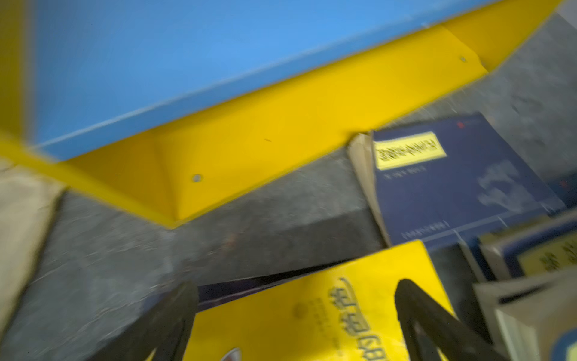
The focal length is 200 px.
[request] If someone said the top navy book at column 457, row 187 is to the right of the yellow book at column 327, row 316 in this photo, would they be wrong?
[reply] no
[request] If the top navy book at column 457, row 187 were knocked directly away from the yellow book at column 327, row 316, would it slide toward the left or right edge of the picture?
[reply] right
[request] If the camera fired its flash, would the top navy book at column 457, row 187 catch more of that light than the yellow book at column 327, row 316?
[reply] no
[request] Does the yellow book at column 327, row 316 fail to be farther from the camera than the top navy book at column 457, row 187?
[reply] yes
